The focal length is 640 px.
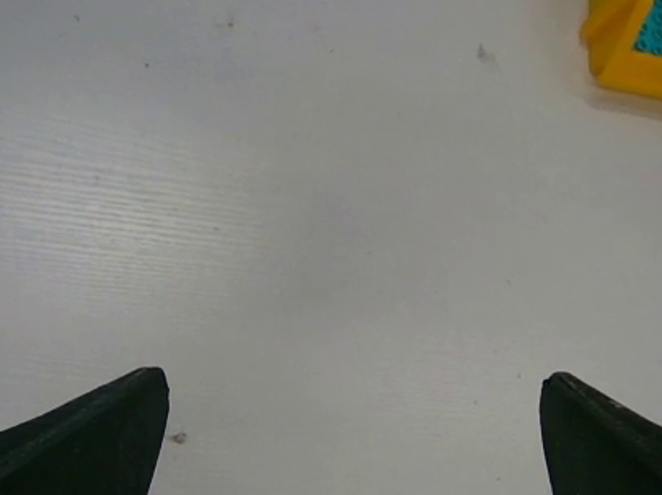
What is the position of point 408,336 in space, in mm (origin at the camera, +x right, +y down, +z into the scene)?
(53, 60, 426)

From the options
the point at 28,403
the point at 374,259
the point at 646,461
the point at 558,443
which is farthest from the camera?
the point at 374,259

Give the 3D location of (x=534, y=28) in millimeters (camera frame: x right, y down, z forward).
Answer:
(163, -175, 518)

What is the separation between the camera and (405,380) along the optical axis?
0.418m

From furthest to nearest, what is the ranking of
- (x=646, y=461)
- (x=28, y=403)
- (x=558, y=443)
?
1. (x=28, y=403)
2. (x=558, y=443)
3. (x=646, y=461)

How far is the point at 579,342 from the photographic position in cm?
45.8

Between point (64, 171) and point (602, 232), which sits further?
point (602, 232)

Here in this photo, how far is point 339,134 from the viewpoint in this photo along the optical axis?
0.451 m

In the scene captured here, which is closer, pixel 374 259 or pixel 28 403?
pixel 28 403

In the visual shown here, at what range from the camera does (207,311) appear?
0.398 m

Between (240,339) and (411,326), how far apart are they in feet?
0.378

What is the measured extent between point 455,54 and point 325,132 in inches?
5.00

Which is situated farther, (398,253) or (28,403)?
(398,253)

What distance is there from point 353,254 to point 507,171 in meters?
0.141

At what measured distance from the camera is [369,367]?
0.414 meters

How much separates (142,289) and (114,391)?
0.274 m

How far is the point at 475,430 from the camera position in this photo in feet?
1.382

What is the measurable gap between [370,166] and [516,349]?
0.541ft

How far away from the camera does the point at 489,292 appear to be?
0.450 meters

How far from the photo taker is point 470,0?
50.7cm

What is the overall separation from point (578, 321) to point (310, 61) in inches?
10.64

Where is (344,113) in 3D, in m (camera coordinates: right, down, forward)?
(0.010, -0.093, 0.455)

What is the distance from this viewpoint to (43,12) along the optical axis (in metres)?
0.420
